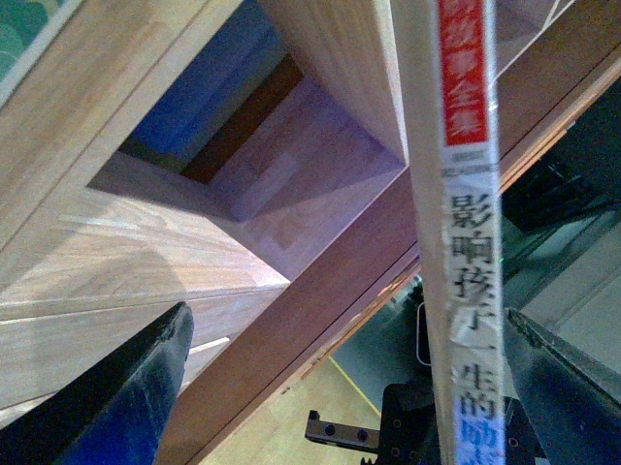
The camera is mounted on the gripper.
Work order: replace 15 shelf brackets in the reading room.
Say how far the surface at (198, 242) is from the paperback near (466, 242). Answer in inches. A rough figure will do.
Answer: That's roughly 20 in.
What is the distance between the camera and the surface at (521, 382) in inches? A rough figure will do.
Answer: That's 4 in.
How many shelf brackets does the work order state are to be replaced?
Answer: The work order states that 15 shelf brackets are to be replaced.
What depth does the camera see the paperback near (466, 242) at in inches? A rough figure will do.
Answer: Depth: 3 in.
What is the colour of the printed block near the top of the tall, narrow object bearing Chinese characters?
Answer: Red
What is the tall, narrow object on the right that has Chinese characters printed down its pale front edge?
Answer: It is a book, seen with its spine facing the camera.
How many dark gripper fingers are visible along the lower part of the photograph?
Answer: There are two dark gripper fingers visible.
